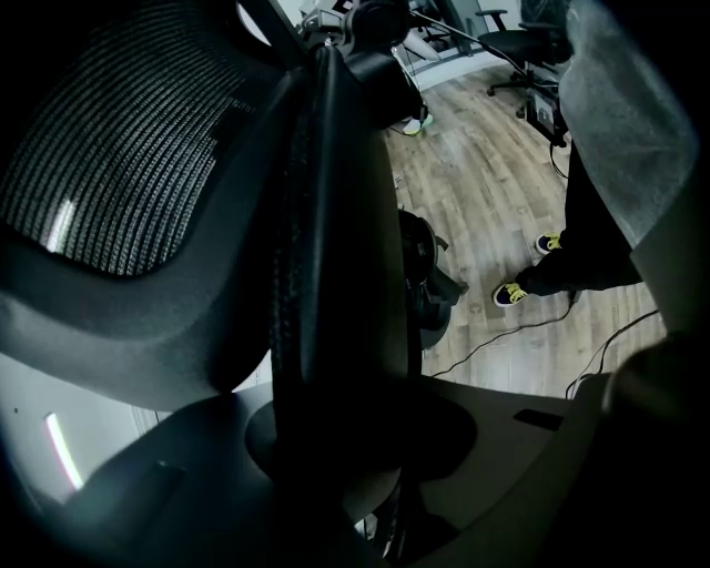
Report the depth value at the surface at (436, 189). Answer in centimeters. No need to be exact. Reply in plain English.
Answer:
The surface at (436, 189) is at a depth of 97 cm.
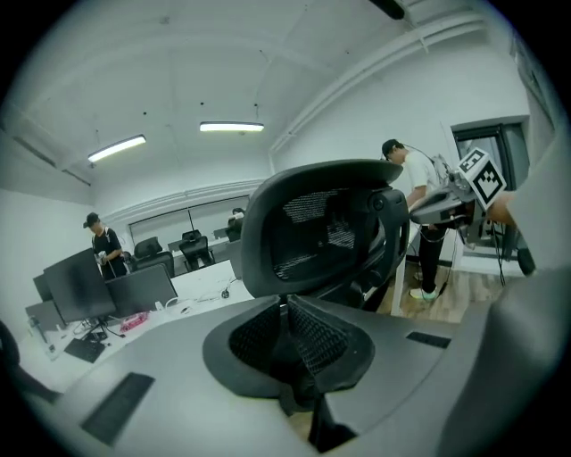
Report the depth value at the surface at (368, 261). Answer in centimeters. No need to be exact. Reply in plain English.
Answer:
The surface at (368, 261) is at a depth of 20 cm.
